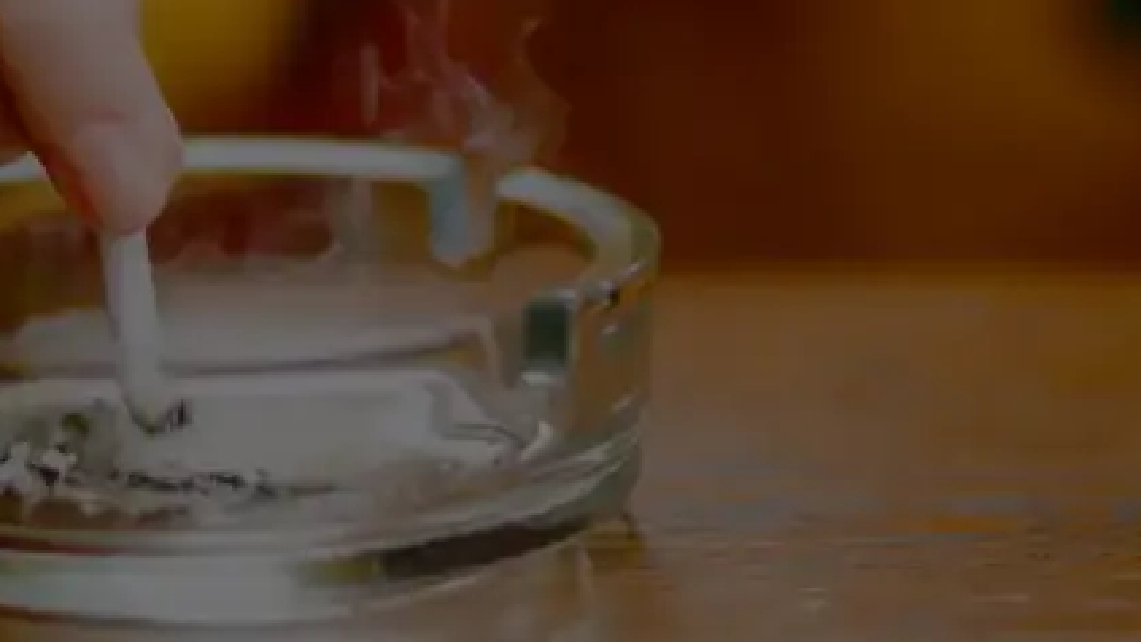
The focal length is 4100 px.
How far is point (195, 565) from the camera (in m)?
0.457
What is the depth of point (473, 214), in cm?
55.7
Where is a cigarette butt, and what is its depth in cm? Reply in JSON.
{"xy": [138, 333], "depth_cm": 49.2}
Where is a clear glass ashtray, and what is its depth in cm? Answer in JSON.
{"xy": [273, 349], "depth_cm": 51.9}
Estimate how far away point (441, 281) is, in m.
0.555
